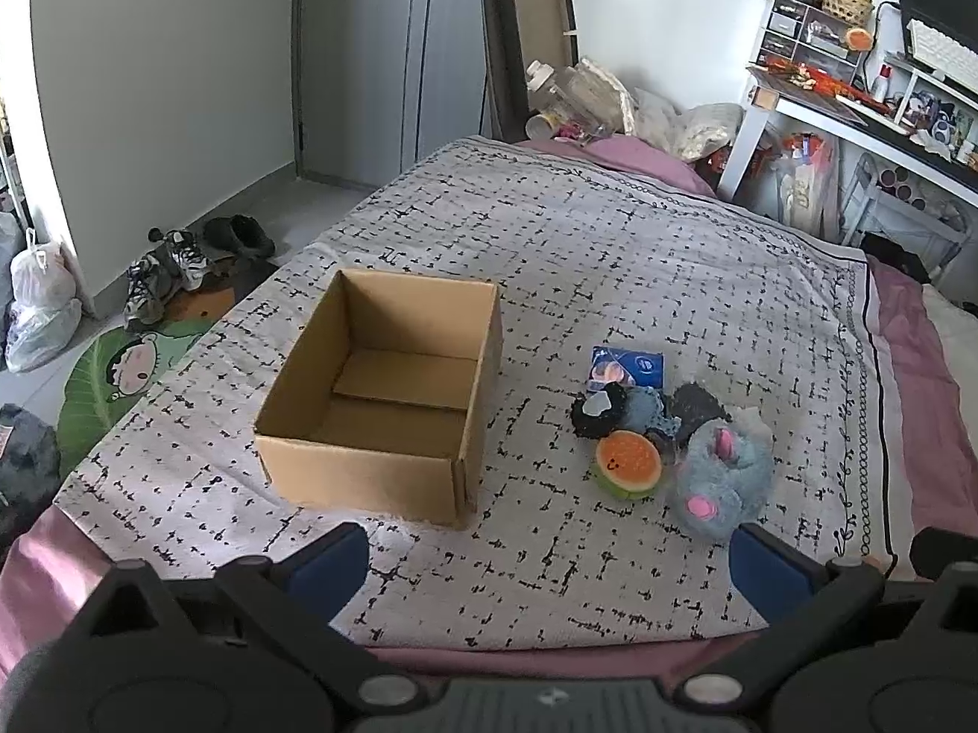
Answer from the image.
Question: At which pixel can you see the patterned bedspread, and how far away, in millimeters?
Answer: (632, 257), 723 millimeters

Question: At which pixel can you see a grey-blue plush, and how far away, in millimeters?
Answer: (721, 480), 397 millimeters

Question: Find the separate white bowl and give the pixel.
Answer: no separate white bowl visible

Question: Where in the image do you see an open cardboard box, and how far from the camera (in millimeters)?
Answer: (386, 398), 489 millimeters

